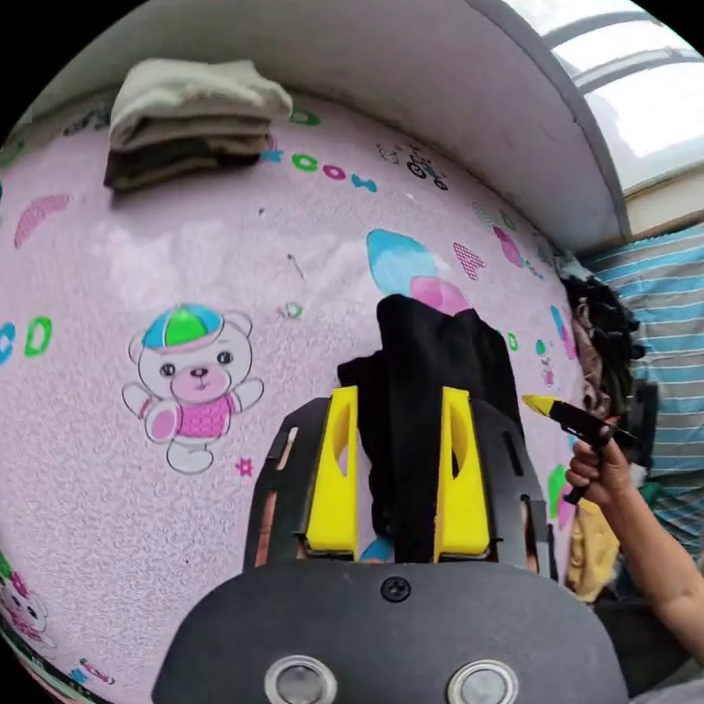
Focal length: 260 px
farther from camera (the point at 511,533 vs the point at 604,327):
The point at 604,327
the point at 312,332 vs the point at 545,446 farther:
The point at 545,446
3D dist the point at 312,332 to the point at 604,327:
46.0 inches
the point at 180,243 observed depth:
10.3 inches
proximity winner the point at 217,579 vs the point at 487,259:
The point at 217,579
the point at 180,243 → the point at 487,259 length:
25.4 inches
